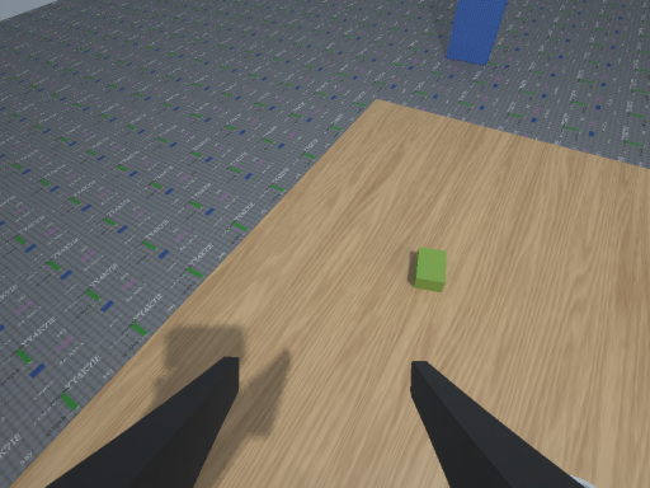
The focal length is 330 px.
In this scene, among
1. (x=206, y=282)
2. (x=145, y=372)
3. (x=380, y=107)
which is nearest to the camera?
(x=145, y=372)

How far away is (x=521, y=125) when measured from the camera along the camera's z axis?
1.621m

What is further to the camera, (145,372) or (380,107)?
(380,107)

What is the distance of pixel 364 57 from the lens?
215.6cm

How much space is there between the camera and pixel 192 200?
4.705ft

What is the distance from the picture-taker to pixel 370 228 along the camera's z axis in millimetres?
485

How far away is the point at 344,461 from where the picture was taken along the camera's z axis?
0.313 metres

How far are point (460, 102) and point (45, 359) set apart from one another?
2.094 metres

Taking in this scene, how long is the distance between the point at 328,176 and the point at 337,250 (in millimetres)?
158

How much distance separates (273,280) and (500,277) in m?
0.295

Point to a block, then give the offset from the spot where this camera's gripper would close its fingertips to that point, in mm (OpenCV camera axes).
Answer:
(431, 270), offset (131, -15, 288)

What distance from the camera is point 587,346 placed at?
0.365m

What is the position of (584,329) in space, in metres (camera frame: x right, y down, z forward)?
(0.296, 0.098, 0.376)

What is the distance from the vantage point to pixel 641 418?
32.0 cm

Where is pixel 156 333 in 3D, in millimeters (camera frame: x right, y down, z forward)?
(-206, 110, 404)

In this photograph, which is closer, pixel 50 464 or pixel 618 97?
pixel 50 464

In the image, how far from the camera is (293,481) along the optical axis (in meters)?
0.306

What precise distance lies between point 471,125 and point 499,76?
1658 mm
